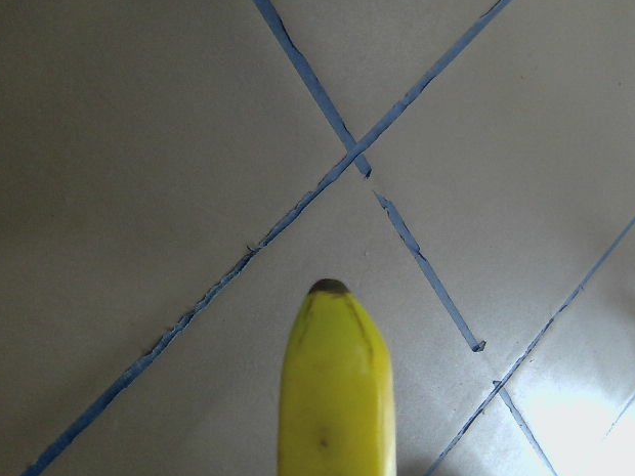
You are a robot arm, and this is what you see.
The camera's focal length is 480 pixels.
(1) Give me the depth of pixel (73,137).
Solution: It's about 26.8 cm away.
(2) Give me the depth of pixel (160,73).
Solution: It's about 28.2 cm away.
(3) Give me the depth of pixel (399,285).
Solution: It's about 44.7 cm away.
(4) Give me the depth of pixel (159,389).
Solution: It's about 34.5 cm away.
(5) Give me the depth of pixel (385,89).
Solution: It's about 37.2 cm away.
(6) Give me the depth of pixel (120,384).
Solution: It's about 32.8 cm away.
